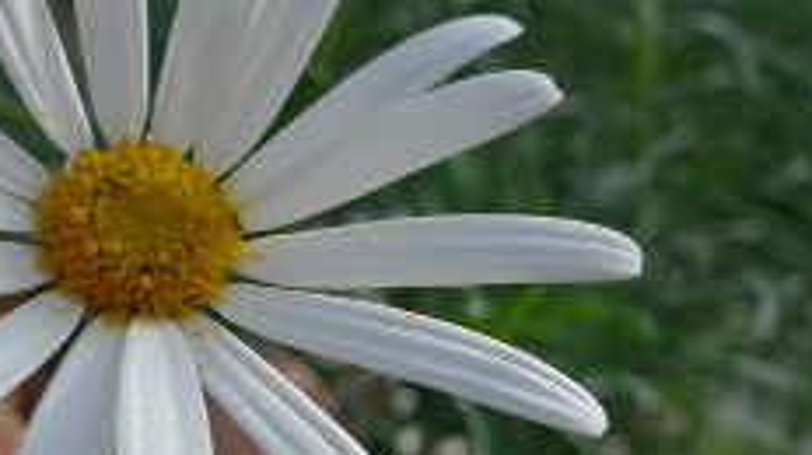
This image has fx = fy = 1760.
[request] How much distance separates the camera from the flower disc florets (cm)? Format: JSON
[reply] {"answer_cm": 12.6}
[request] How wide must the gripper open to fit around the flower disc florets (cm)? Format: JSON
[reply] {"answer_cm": 1.3}
